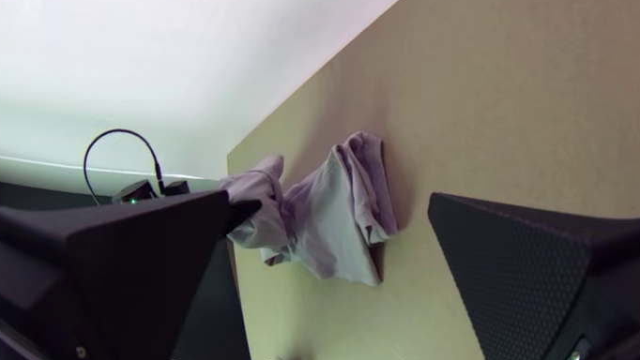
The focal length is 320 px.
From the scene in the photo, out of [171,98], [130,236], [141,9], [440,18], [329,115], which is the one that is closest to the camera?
[130,236]

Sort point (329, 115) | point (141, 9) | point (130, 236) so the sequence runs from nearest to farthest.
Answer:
point (130, 236) < point (141, 9) < point (329, 115)

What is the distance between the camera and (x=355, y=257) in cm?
48.5

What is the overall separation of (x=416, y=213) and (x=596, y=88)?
263 mm

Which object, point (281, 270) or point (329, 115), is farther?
point (281, 270)

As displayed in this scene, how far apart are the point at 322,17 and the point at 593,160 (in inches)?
17.56

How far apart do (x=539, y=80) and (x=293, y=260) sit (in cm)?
54.8

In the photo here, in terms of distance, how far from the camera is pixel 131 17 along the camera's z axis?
406 millimetres

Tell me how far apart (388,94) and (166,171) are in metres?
1.04

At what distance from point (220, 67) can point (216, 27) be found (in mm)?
116

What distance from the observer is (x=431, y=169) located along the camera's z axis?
381 mm

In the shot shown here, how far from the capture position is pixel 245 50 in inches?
21.41

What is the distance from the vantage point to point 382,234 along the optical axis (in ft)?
1.38

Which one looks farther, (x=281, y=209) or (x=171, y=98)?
(x=171, y=98)

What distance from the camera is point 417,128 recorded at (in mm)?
398

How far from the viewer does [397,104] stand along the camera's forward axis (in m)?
0.43

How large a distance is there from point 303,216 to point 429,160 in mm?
248

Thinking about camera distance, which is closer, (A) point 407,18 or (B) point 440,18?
(B) point 440,18

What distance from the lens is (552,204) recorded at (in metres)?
0.25

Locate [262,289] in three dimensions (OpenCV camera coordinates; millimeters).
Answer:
(-151, 294, 812)

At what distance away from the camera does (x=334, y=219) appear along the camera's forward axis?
503 millimetres

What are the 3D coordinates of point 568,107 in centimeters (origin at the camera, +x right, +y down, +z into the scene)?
(23.5, -5.6, 23.4)

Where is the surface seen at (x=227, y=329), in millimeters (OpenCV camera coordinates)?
(-568, 959, 1811)
